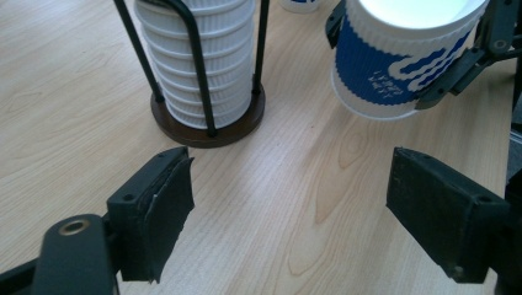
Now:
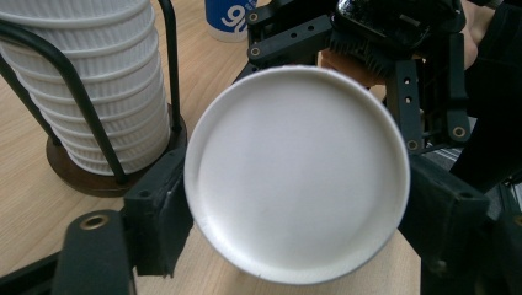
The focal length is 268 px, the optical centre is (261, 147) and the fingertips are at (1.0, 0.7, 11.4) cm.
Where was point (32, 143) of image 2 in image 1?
[138, 100]
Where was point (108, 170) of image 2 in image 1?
[201, 123]
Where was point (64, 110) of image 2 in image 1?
[177, 64]
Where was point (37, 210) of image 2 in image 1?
[147, 154]
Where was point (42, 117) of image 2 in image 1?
[152, 74]
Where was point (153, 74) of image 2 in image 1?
[249, 34]
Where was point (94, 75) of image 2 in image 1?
[207, 32]
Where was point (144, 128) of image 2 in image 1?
[235, 86]
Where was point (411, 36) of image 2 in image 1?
out of view
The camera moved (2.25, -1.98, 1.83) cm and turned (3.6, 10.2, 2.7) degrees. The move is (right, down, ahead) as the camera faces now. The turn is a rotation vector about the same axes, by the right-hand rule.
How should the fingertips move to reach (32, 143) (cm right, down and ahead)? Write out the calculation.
Match in image 1: (138, 100)
Lens distortion: small
With the camera's turn undone = (138, 100) rotated by (-3.6, -10.2, -2.7) degrees = (74, 121)
Parallax in x = 74 - 32 = 42 px
Pixels from centre = 74 - 261 = -187 px
Depth = (focal length * move right - pixels from centre * move ahead) / parallax = (268 * 2.25 - (-187) * 1.83) / 42 = (603 - (-342.21)) / 42 = 945.21 / 42 = 22.5 cm
Right of the camera ≈ -19.4 cm
Down from the camera ≈ -0.4 cm
Offset = (right, down, depth) - fingertips = (-19.4, -0.4, 22.5) - (1.0, 0.7, 11.4) = (-20.4, -1.1, 11.1) cm
Between the fingers? no
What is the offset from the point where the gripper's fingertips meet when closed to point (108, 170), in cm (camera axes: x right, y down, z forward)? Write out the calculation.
Match in image 1: (201, 123)
Lens distortion: small
With the camera's turn undone = (201, 123) rotated by (-3.6, -10.2, -2.7) degrees = (148, 143)
Parallax in x = 148 - 108 = 40 px
Pixels from centre = 148 - 261 = -113 px
Depth = (focal length * move right - pixels from centre * move ahead) / parallax = (268 * 2.25 - (-113) * 1.83) / 40 = (603 - (-206.79)) / 40 = 809.79 / 40 = 20.2 cm
Right of the camera = (x - centre x) * depth / focal length = (108 - 261) * 20.2 / 268 = -11.5 cm
Down from the camera = (y - centre y) * depth / focal length = (170 - 147) * 20.2 / 268 = 1.7 cm
Offset = (right, down, depth) - fingertips = (-11.5, 1.7, 20.2) - (1.0, 0.7, 11.4) = (-12.5, 1.0, 8.8) cm
Between the fingers? no
